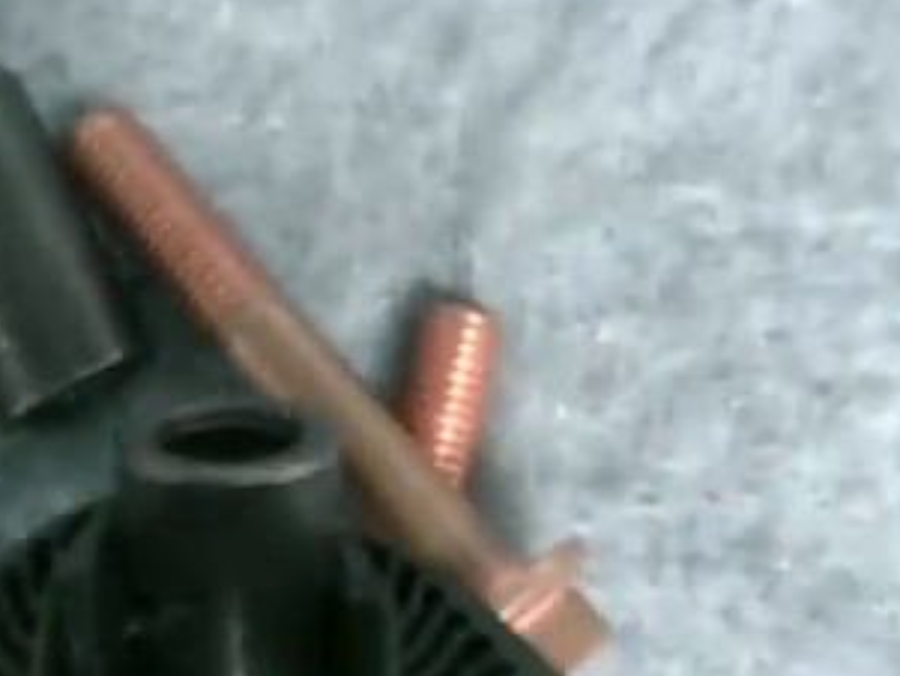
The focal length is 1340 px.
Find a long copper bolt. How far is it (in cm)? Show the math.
Pixel: (130, 171)
Opposite edges: (76, 131), (582, 657)
Apparent size = sqrt((582 - 76)^2 + (657 - 131)^2) = 730 px
Physical size ≈ 7.3 cm
Depth = focal length * physical size / apparent size = 1340 * 7.3 / 730 = 13.4 cm
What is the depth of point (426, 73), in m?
0.145
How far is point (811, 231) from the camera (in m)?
0.141
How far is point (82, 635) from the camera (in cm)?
10.8
